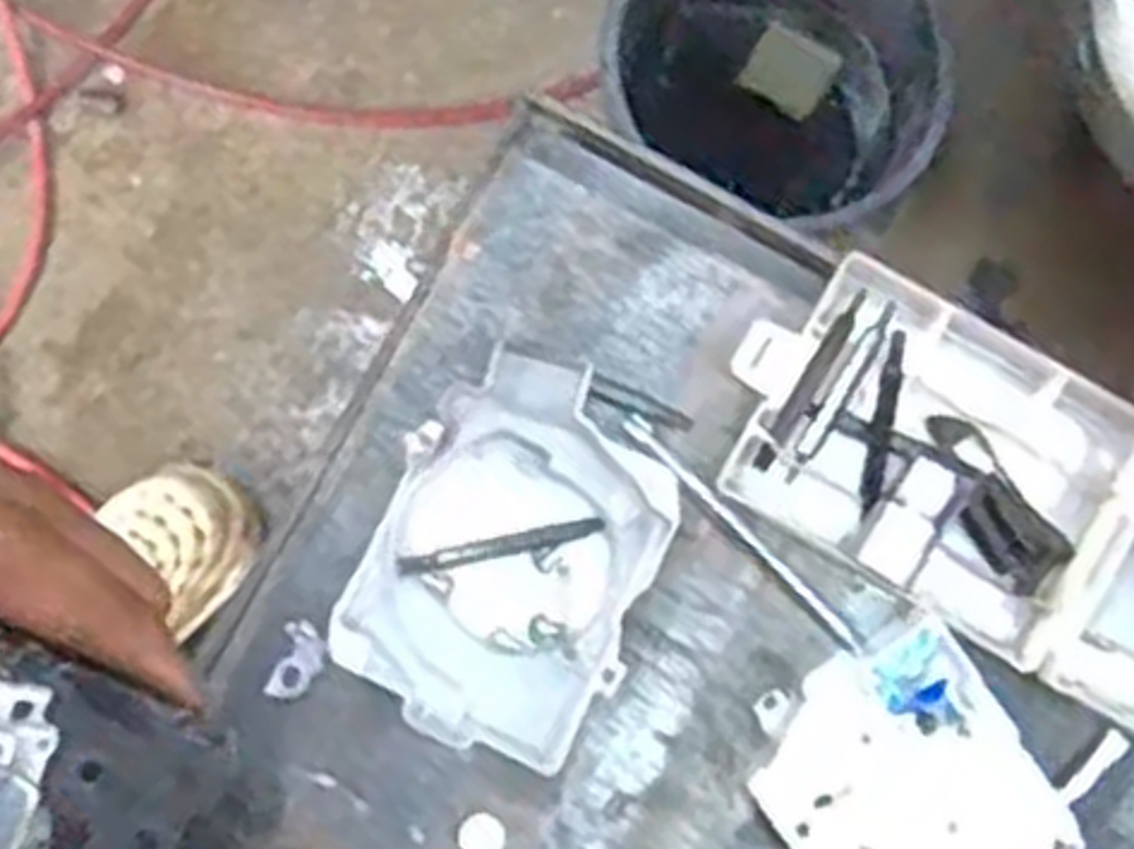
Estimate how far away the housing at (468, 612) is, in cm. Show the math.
Endpoints: (586, 368), (423, 736)
Real size ≈ 12.1 cm
Size in the image = sqrt((586 - 423)^2 + (736 - 368)^2) = 402 px
Focal length ≈ 1640 px
Depth = focal length * real size / size in the image = 1640 * 12.1 / 402 = 49.4 cm
